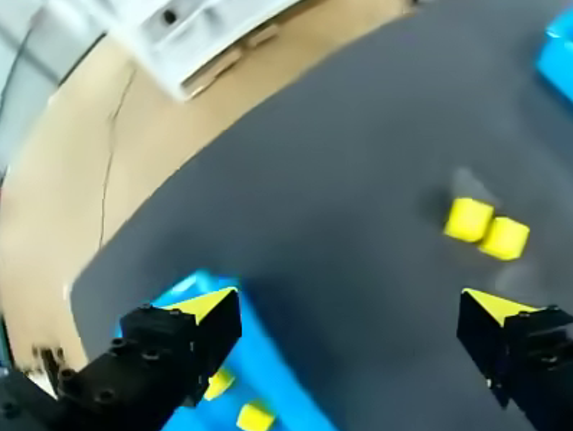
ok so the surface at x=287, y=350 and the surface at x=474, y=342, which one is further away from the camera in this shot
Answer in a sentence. The more distant is the surface at x=287, y=350.
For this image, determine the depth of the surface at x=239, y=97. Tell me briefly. 131.5 cm.
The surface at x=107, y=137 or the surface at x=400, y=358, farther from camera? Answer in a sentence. The surface at x=107, y=137 is further away.
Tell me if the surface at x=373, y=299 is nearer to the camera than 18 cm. no
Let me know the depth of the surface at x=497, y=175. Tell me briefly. 25.6 cm, roughly.
